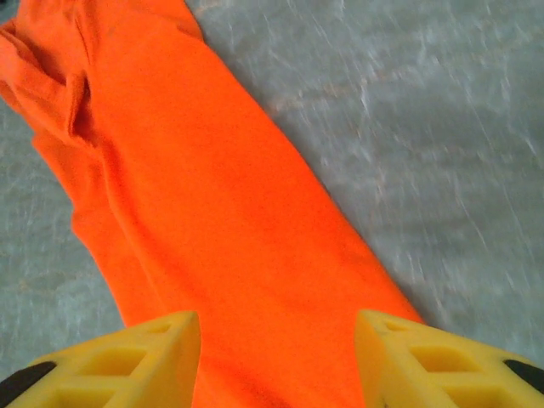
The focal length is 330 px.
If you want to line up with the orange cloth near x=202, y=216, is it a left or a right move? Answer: left
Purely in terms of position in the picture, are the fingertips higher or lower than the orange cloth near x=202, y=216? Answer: lower
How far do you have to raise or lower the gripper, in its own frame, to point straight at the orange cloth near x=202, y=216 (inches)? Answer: down by 1.3 in
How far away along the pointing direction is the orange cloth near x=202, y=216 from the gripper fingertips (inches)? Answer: 4.9 in
